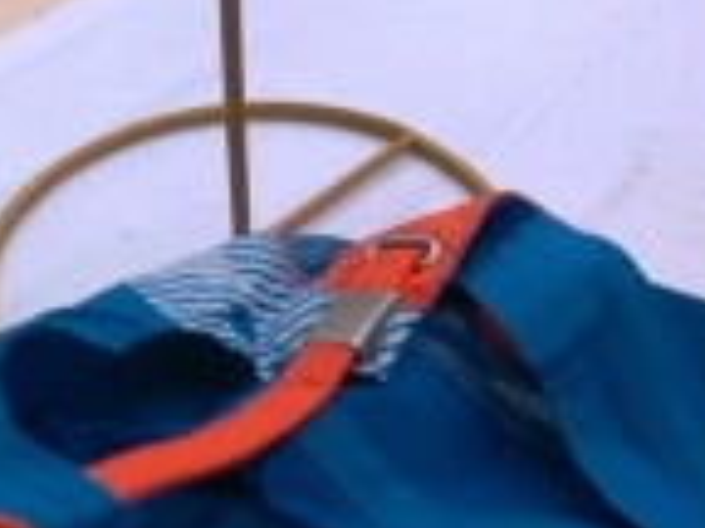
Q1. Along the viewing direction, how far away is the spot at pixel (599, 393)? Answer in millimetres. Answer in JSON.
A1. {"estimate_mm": 237}

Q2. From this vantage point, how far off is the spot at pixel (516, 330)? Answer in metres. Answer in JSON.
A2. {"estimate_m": 0.24}

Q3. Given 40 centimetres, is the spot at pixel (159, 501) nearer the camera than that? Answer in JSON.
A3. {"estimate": true}

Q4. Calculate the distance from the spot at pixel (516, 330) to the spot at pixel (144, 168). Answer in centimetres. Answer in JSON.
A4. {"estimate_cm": 15}

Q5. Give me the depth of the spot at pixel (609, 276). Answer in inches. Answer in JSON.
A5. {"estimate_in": 10}

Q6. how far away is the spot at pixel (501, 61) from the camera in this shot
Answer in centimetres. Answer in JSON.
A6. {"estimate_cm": 40}

